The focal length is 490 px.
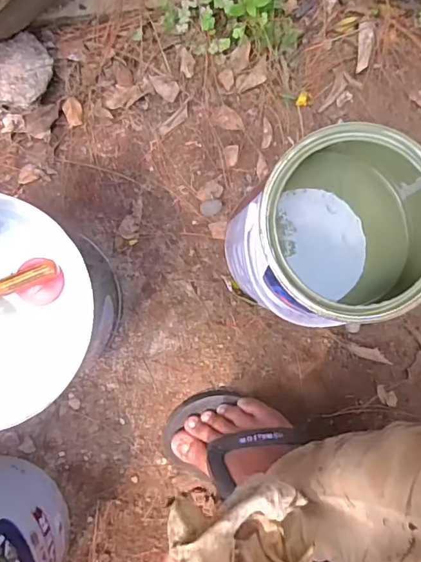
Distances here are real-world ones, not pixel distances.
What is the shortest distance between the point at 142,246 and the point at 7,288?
24.0 centimetres

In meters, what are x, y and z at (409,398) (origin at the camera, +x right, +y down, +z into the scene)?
(0.238, 0.141, 0.616)

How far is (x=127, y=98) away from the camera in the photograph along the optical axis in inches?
23.17

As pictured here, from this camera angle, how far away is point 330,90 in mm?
618

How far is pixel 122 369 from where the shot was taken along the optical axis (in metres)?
0.582

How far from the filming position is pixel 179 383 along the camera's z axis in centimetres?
59.1

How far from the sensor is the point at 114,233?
1.917ft

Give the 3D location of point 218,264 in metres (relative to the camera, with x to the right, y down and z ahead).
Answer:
(0.009, -0.020, 0.598)

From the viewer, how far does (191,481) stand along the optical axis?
0.584 m

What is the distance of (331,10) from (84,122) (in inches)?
13.16

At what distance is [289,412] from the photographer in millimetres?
595

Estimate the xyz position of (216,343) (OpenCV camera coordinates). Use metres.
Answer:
(0.006, 0.075, 0.597)

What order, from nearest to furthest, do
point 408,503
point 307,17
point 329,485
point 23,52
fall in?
point 408,503
point 329,485
point 23,52
point 307,17

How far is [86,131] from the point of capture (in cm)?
58.2

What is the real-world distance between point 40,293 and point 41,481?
0.269 metres

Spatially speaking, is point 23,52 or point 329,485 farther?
point 23,52

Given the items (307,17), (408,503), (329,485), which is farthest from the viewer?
(307,17)

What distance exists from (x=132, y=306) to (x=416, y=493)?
0.373 m

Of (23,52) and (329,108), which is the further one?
(329,108)

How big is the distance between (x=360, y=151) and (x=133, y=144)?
0.869 ft

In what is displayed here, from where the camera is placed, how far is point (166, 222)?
0.593 m

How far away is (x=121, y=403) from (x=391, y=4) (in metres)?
0.588

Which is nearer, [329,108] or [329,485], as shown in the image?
[329,485]
